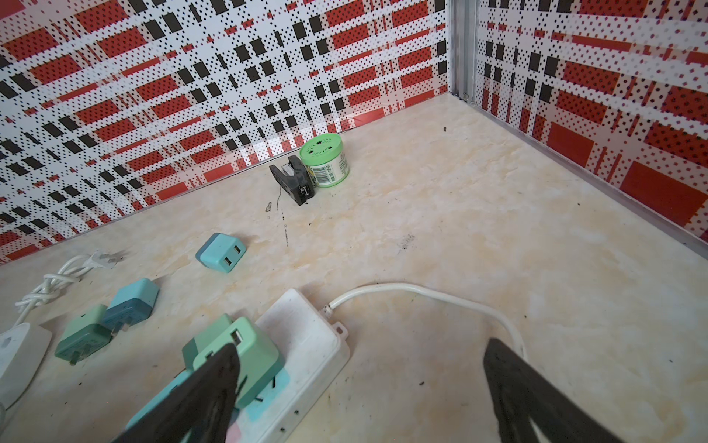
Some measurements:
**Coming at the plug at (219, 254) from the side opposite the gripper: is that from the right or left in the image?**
left

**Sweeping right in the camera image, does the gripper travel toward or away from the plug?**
away from

